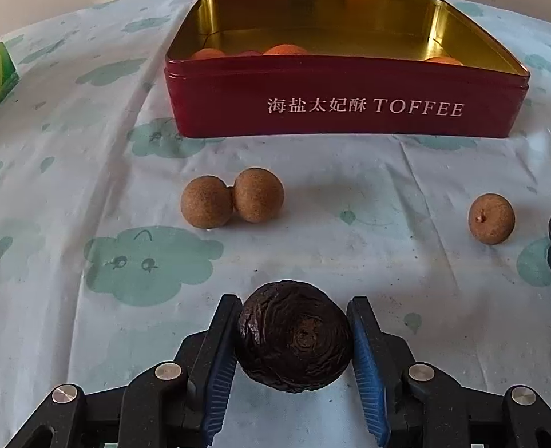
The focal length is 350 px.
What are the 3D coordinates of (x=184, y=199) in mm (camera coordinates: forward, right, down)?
(154, -41, -11)

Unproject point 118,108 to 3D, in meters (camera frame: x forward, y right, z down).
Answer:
(0.231, -0.116, -0.083)

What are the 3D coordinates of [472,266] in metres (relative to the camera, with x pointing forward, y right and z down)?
(0.145, 0.092, 0.021)

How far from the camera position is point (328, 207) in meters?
0.170

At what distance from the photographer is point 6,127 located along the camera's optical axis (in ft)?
0.770

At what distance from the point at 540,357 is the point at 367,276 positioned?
0.091 m

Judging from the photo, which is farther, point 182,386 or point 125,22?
point 125,22

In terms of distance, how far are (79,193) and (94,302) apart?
74 mm

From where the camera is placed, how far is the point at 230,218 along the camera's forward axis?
16.7 cm

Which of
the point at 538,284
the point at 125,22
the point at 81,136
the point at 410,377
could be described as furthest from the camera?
the point at 125,22

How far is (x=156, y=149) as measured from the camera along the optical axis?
201 millimetres

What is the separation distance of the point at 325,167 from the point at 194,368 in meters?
0.135

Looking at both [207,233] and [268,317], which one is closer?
[268,317]

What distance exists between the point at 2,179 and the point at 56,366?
0.154 m

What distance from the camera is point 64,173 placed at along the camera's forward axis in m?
0.191

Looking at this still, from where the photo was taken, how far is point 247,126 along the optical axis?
202mm

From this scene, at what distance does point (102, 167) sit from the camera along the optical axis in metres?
0.192

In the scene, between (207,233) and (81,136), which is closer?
(207,233)

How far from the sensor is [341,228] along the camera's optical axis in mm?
162

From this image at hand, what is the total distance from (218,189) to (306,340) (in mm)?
81

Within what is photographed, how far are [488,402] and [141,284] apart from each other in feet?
0.448

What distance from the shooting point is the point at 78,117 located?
22.9 cm

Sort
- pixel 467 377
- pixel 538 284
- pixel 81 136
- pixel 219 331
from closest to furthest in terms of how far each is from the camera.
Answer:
pixel 219 331 → pixel 467 377 → pixel 538 284 → pixel 81 136
